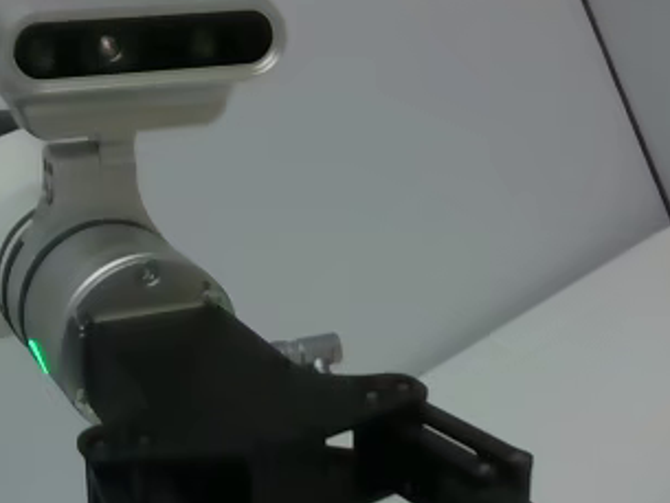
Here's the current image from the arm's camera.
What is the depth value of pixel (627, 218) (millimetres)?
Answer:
approx. 1005 millimetres
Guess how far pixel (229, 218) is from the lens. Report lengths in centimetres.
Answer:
approx. 88.3 centimetres
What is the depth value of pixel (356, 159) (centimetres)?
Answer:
approx. 91.3 centimetres
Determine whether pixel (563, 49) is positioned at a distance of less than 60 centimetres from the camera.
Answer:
no
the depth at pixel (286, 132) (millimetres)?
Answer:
approx. 891 millimetres
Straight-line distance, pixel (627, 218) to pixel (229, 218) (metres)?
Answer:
approx. 0.308 metres
